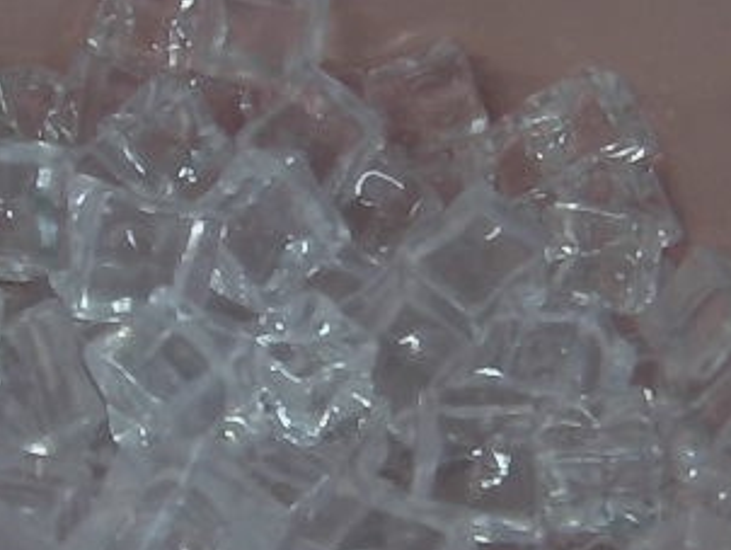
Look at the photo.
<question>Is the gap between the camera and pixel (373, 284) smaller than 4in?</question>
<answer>nope</answer>
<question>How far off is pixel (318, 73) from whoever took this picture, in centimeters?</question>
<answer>23.5cm</answer>
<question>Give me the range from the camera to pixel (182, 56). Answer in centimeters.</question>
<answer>23.6cm</answer>
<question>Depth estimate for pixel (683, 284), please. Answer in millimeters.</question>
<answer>215mm</answer>
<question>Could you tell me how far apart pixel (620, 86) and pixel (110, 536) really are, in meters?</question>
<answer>0.142m</answer>
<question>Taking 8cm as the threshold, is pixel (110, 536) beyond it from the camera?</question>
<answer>yep</answer>
